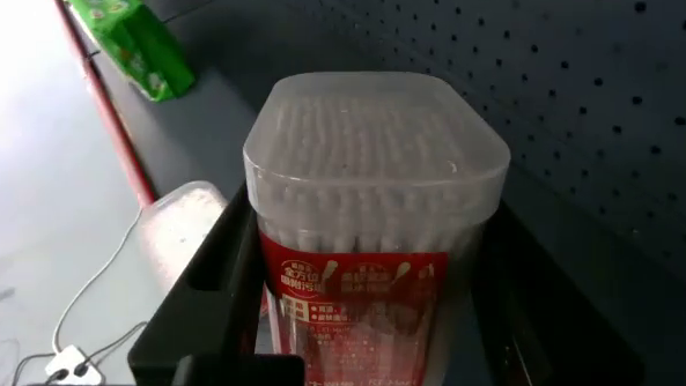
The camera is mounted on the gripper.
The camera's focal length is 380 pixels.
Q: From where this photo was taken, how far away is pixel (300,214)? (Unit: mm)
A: 86
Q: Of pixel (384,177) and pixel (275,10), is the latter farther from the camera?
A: yep
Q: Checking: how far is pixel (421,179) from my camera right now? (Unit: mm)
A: 82
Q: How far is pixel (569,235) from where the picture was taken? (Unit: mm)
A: 309
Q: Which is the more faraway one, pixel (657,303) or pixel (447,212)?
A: pixel (657,303)
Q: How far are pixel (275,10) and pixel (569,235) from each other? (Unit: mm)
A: 501
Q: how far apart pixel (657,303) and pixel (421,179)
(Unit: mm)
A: 289
